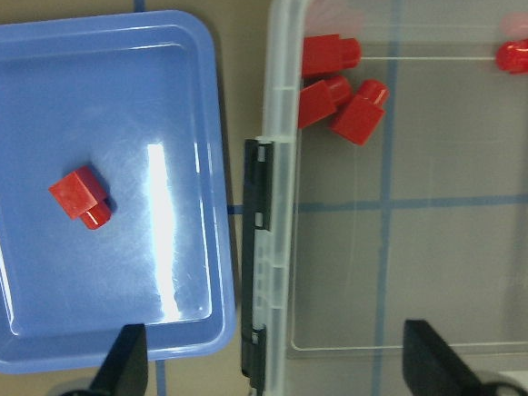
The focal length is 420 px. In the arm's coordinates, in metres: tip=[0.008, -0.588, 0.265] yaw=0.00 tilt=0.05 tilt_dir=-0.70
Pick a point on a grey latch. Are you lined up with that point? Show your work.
Grey latch: at (251, 230)
Where the gripper would land: (253, 245)
Offset right in the image ≈ -0.001 m
Offset up in the image ≈ 0.008 m
Image right, in the arm's axes = (cos(yaw), sin(yaw)) = (cos(0.00), sin(0.00)) = (1.000, 0.000)
Image up, in the arm's axes = (-sin(yaw), cos(yaw)) = (0.000, 1.000)
Move = offset right · image right + offset up · image up = -0.001 · (1.000, 0.000) + 0.008 · (0.000, 1.000) = (-0.001, 0.008) m
Target = tip + move = (0.008, -0.588) + (-0.001, 0.008) = (0.007, -0.580) m
Length of the move = √((-0.001)² + 0.008²) = 0.008 m
Lined up (within 0.02 m)? 0.008 < 0.02, so yes
